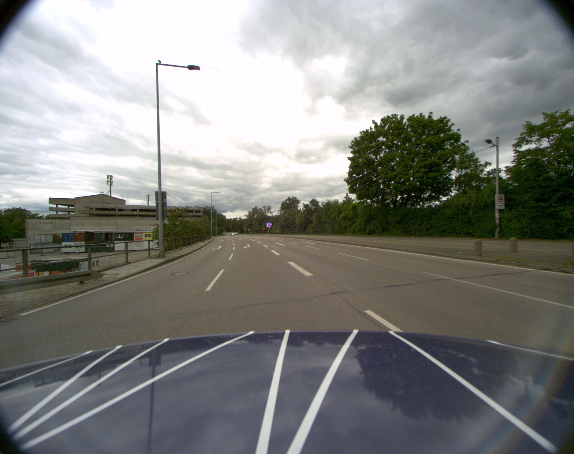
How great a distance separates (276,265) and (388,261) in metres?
5.29

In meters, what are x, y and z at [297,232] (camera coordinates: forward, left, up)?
(59.86, -2.65, -0.90)

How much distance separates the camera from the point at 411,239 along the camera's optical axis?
22233mm

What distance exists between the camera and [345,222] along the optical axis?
36697 mm

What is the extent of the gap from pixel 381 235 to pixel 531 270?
2409 cm

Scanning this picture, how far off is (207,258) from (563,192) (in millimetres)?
24395

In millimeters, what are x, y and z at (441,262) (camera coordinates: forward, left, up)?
(8963, -6820, -1461)

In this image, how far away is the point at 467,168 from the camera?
20.5 metres

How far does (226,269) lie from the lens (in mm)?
8954

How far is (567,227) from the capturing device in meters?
13.4

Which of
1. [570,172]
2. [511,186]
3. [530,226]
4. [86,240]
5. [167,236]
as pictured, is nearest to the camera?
[570,172]

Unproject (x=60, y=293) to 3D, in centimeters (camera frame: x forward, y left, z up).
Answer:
(573, 646, -182)

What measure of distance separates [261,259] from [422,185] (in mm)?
22538

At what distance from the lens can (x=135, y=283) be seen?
23.0 feet

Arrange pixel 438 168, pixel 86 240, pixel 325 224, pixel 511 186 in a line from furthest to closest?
1. pixel 86 240
2. pixel 325 224
3. pixel 438 168
4. pixel 511 186

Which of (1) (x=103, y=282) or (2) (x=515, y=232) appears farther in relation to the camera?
(2) (x=515, y=232)

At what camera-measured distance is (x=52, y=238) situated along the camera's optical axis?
60.7 meters

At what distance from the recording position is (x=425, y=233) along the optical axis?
2332 centimetres

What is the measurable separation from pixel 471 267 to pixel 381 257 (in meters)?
3.86

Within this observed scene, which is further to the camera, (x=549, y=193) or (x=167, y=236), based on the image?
(x=167, y=236)

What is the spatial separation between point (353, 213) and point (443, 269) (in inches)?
1196

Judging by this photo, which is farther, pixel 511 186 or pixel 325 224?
pixel 325 224

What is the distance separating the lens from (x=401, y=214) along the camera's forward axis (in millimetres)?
25466
